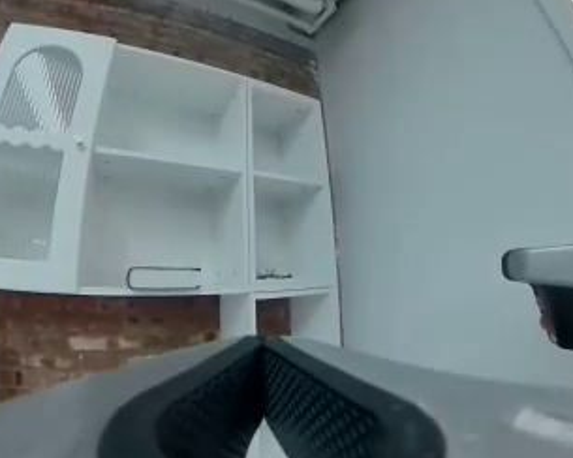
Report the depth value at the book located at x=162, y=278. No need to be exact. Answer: Relative to the camera, the book located at x=162, y=278 sits at a depth of 57 centimeters.
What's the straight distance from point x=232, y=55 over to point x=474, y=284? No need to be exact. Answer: The straight-line distance between point x=232, y=55 and point x=474, y=284 is 132 centimeters.
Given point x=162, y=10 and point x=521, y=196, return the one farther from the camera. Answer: Of point x=162, y=10 and point x=521, y=196, the more distant from the viewpoint is point x=162, y=10.
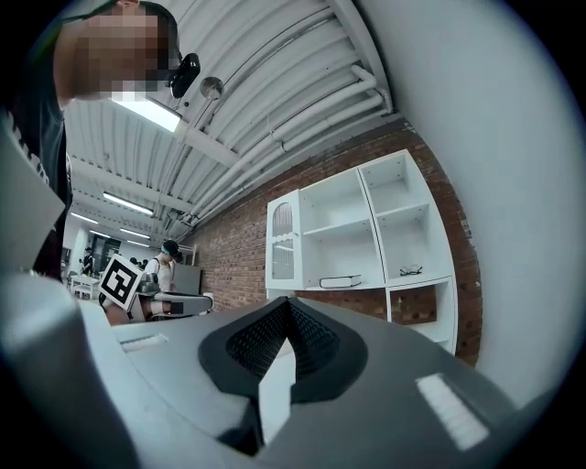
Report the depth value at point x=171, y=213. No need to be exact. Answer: Relative to the camera, point x=171, y=213 sits at a depth of 283 centimeters.
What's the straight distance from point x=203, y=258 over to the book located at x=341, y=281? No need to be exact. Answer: The straight-line distance between point x=203, y=258 and the book located at x=341, y=281 is 267 centimeters.
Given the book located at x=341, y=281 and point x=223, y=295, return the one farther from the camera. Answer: Of the book located at x=341, y=281 and point x=223, y=295, the more distant from the viewpoint is point x=223, y=295.
